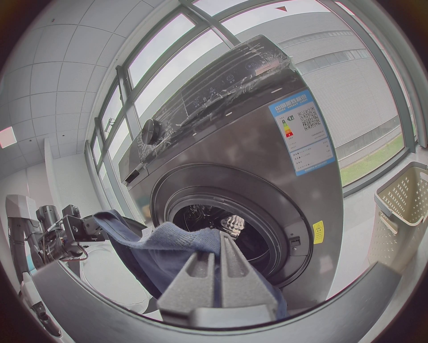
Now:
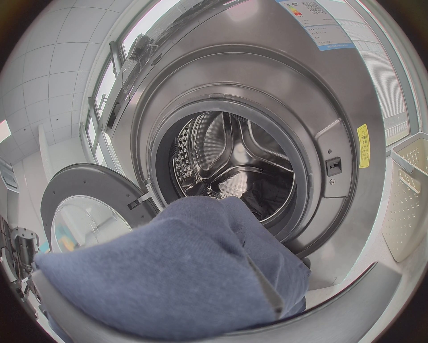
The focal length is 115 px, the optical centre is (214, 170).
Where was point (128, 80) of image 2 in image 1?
[146, 160]
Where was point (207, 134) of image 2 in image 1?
hidden
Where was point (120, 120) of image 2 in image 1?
[140, 184]
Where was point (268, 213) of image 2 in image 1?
[260, 253]
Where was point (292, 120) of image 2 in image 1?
[267, 218]
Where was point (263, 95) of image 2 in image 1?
[249, 202]
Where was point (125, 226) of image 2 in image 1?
hidden
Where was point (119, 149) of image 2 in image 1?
[137, 202]
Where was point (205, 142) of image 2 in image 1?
hidden
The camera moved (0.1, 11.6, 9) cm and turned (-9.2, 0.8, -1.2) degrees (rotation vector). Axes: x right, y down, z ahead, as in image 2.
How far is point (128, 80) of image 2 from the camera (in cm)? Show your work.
Match in image 1: (146, 160)
Lens distortion: too large to triangulate
Depth by eye: about 17.0 cm
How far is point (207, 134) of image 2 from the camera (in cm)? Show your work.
Match in image 1: hidden, so can't triangulate
Depth by eye: about 50.7 cm
